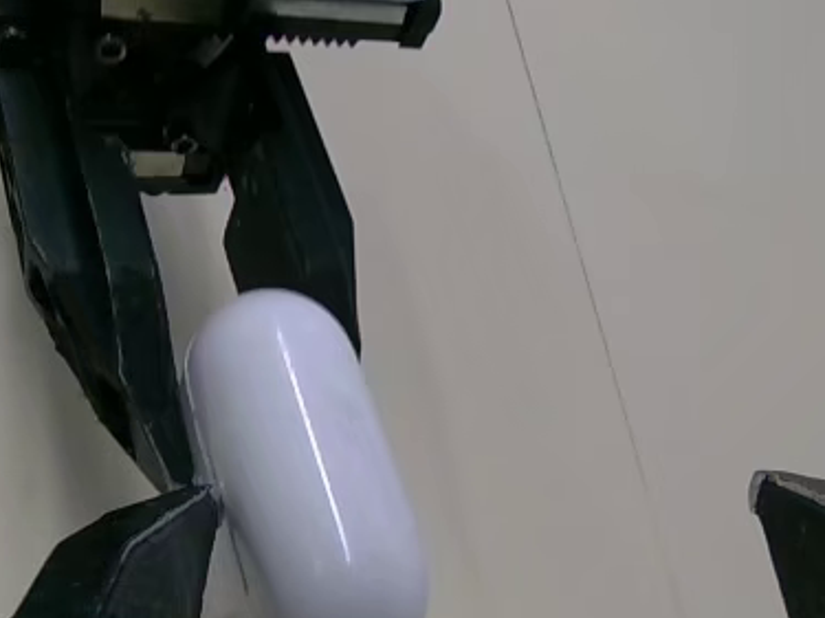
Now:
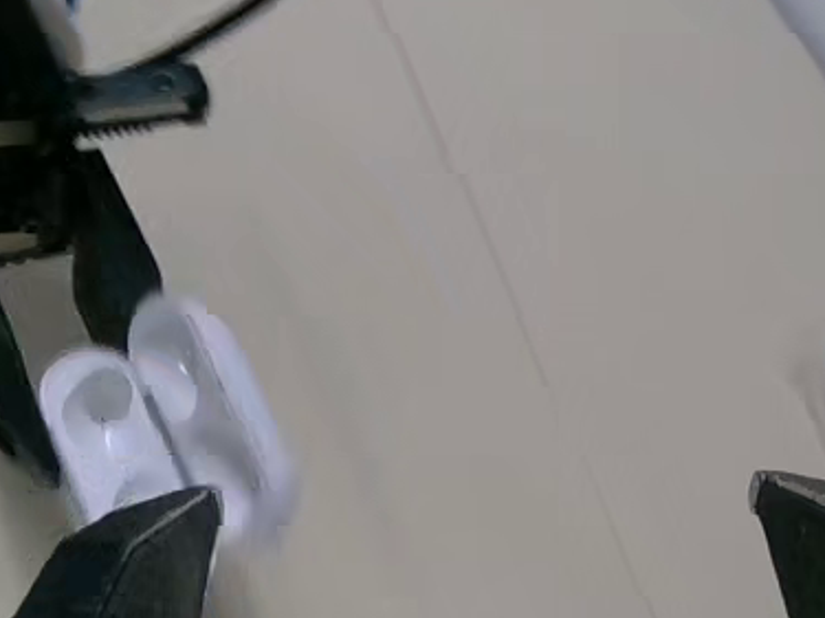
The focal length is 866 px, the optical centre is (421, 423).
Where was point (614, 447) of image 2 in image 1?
[703, 522]
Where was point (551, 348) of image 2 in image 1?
[652, 402]
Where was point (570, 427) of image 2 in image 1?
[662, 492]
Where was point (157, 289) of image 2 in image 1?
moved
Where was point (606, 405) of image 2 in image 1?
[699, 474]
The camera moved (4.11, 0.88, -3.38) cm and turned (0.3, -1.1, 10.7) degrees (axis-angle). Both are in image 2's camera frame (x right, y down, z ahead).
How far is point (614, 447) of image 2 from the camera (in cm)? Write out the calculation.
Match in image 1: (703, 522)
Lens distortion: small
With the camera's turn undone = (703, 522) rotated by (-0.3, 1.1, -10.7) degrees = (736, 471)
Disparity in x = 736 − 614 = 122 px
Pixels from centre = 736 − 421 = 315 px
Depth = (focal length × move right − pixels from centre × move ahead) ÷ disparity = (866 × 4.11 − 315 × (-3.38)) ÷ 122 = (3559.26 − (-1064.7)) ÷ 122 = 4623.96 ÷ 122 = 37.9 cm
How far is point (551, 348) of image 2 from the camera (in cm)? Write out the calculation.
Match in image 1: (652, 402)
Lens distortion: small
With the camera's turn undone = (652, 402) rotated by (-0.3, 1.1, -10.7) degrees = (662, 362)
Disparity in x = 662 − 551 = 111 px
Pixels from centre = 662 − 421 = 241 px
Depth = (focal length × move right − pixels from centre × move ahead) ÷ disparity = (866 × 4.11 − 241 × (-3.38)) ÷ 111 = (3559.26 − (-814.58)) ÷ 111 = 4373.84 ÷ 111 = 39.4 cm
